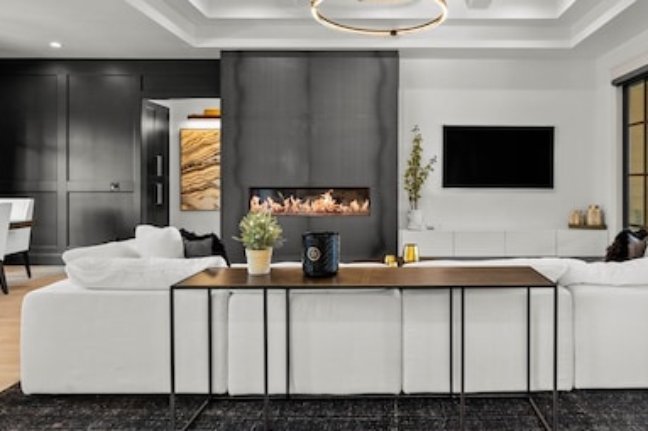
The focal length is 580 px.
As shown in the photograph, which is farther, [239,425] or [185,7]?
[185,7]

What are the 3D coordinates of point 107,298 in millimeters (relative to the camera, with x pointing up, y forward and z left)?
(-419, 3147, 1095)

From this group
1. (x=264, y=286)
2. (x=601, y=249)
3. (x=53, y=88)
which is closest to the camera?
(x=264, y=286)

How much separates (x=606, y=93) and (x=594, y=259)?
79.4 inches

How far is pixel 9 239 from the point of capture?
6.59 m

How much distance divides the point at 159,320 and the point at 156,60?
5.40 m

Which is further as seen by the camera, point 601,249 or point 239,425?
point 601,249

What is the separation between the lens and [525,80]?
6.83m

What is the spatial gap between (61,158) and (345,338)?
6.26 metres

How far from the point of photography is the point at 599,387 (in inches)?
115

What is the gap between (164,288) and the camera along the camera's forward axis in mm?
3126

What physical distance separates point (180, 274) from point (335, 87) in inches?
164

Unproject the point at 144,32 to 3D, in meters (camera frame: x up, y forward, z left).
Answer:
(1.94, 6.27, 1.87)

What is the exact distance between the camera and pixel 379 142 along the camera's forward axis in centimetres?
676

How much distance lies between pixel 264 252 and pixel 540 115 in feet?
17.1

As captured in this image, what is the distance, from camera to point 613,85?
6397 millimetres

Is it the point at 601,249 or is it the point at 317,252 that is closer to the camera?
the point at 317,252

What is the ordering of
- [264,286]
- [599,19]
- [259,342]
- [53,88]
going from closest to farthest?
[264,286] → [259,342] → [599,19] → [53,88]

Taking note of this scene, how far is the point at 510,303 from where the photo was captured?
2.85 metres

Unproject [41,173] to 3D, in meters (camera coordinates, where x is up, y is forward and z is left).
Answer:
(0.57, 7.99, 3.64)

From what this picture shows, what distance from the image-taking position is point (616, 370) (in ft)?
9.54

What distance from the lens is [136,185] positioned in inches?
308

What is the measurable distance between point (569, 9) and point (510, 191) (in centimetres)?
238
